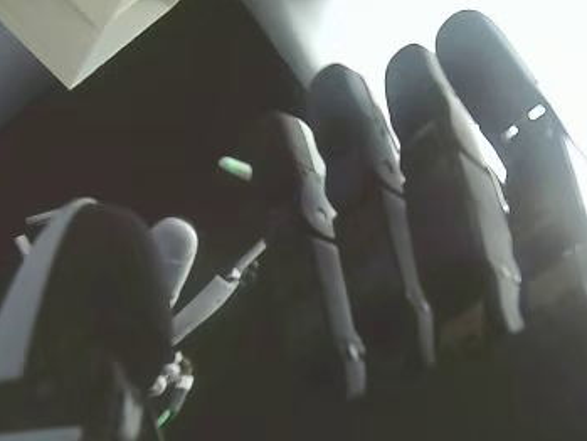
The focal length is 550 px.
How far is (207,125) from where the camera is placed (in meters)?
0.879

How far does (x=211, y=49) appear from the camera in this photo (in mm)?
873

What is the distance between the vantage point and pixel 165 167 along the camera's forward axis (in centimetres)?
88.5

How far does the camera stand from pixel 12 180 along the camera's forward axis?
0.896 meters

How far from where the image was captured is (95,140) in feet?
2.930

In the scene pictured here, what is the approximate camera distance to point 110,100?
890 millimetres
